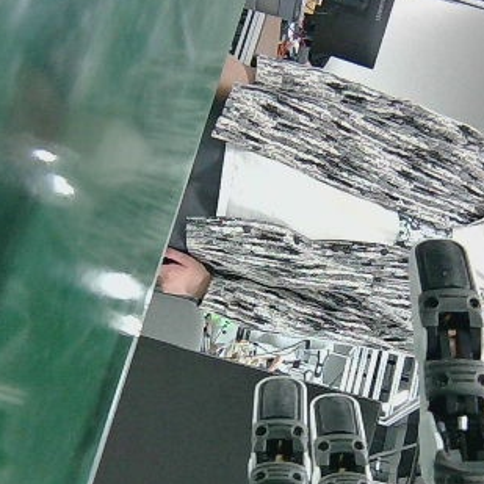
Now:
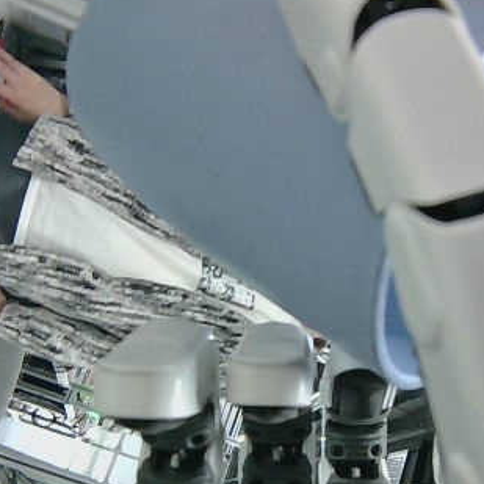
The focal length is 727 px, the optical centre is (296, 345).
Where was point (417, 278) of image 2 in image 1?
moved
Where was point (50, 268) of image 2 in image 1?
[255, 237]
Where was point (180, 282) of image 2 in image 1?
[379, 238]
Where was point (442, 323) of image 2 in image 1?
moved
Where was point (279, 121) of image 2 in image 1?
out of view
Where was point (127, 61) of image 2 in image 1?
out of view
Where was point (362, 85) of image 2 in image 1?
moved
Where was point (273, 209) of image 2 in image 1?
out of view
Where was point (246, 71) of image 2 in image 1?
out of view
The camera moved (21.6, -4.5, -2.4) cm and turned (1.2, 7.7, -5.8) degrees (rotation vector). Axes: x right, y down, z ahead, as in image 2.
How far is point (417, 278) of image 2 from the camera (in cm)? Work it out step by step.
Match in image 1: it moved, so can't triangulate
Estimated depth ~ 8.4 cm
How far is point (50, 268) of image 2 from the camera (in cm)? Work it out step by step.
Match in image 1: (255, 237)
Lens distortion: small
With the camera's turn undone = (255, 237) rotated by (-1.2, -7.7, 5.8) degrees = (167, 242)
Shift in x = 167 - 50 = 117 px
Pixels from centre = 167 - 296 = -129 px
Depth = (focal length * move right - pixels from centre * move ahead) / shift = (727 * 21.6 - (-129) * (-2.4)) / 117 = (15703.2 - 309.6) / 117 = 15393.6 / 117 = 131.6 cm
